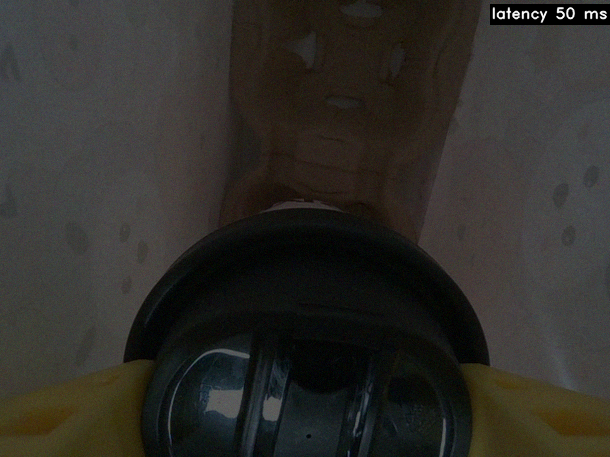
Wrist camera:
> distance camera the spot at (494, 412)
About 0.072 metres
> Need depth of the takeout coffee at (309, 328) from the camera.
About 0.067 metres
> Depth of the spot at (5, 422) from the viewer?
About 0.064 metres
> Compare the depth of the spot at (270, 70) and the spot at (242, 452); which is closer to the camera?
The spot at (242, 452)
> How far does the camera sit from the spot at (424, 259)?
About 0.083 metres
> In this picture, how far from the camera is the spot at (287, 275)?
About 0.077 metres
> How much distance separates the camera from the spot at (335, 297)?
About 0.071 metres
